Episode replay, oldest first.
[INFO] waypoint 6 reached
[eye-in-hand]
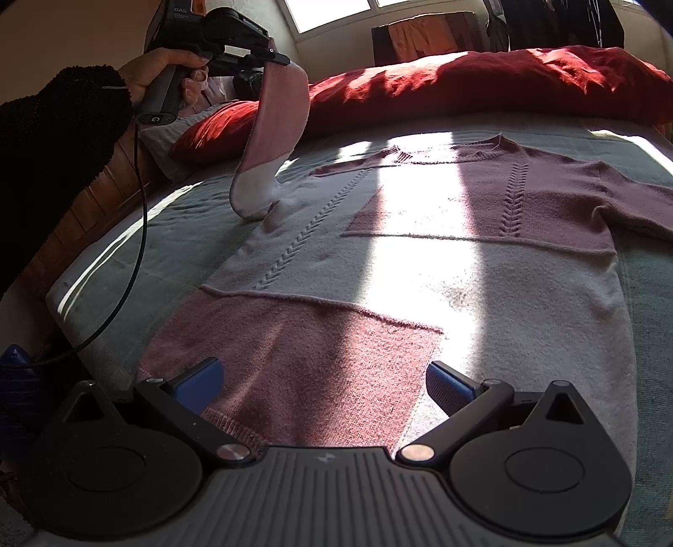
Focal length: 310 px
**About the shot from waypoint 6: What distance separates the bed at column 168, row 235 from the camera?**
63 cm, roughly.

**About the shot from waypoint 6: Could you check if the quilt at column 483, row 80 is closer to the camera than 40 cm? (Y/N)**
N

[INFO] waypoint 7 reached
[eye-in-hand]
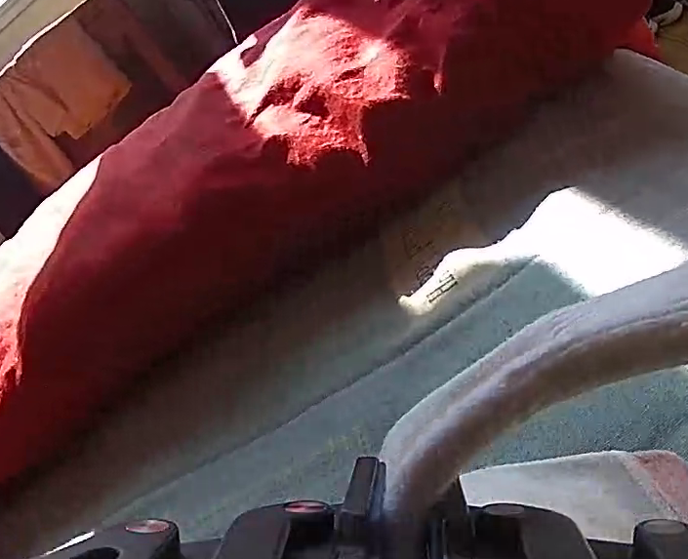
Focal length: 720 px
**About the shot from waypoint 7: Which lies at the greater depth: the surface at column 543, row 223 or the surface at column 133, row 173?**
The surface at column 133, row 173, by depth.

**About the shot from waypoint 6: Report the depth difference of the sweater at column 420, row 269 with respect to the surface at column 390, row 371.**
The sweater at column 420, row 269 is 6 cm farther back.

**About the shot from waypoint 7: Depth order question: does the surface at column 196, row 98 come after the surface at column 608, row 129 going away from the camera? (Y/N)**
Y

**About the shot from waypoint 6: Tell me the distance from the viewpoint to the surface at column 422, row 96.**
62 cm from the camera.

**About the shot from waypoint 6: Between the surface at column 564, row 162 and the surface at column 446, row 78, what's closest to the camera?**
The surface at column 564, row 162.

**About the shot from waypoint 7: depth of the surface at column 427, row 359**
It's roughly 44 cm from the lens.

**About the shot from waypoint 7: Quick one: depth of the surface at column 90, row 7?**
That's 160 cm.

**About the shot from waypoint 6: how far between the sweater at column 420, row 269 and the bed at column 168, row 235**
That's roughly 58 cm.

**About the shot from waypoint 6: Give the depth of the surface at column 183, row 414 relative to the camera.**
The depth is 7 cm.

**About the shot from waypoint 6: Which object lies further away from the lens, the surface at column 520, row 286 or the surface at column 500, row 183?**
Farther: the surface at column 500, row 183

